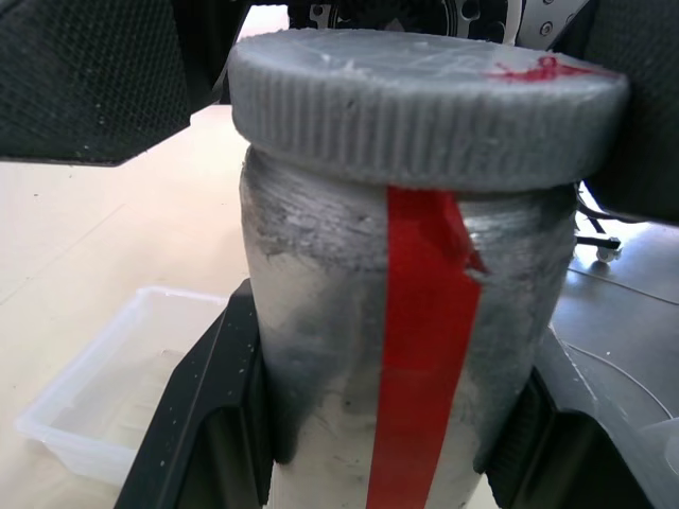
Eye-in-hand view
From the silvery jar at (318, 349) to the spot at pixel (437, 432) it is 0.9 inches.
Measured from the camera, the silvery jar at (318, 349) is 2.3 inches away.
The depth of the spot at pixel (57, 490) is 8.1 inches.
The straight-line distance between the spot at pixel (57, 490) and the spot at pixel (291, 432) is 8.3 inches.
The depth of the spot at pixel (552, 301) is 2.3 inches.
